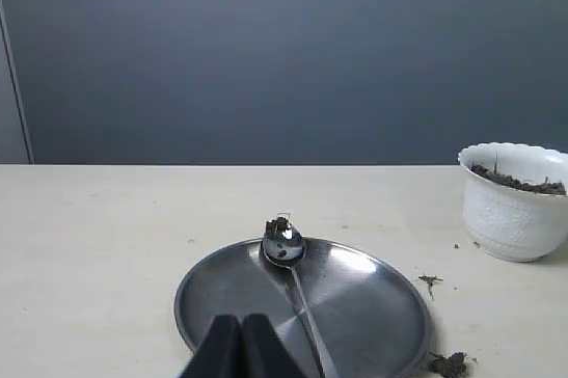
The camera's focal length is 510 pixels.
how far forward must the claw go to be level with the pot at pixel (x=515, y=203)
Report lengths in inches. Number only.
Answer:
12.9
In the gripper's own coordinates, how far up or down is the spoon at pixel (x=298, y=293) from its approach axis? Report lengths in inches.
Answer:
5.7 down
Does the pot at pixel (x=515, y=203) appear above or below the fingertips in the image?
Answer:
above
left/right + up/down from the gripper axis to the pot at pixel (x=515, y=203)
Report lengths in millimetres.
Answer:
246 right and 75 down
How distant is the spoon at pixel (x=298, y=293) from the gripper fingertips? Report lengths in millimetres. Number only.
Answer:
328
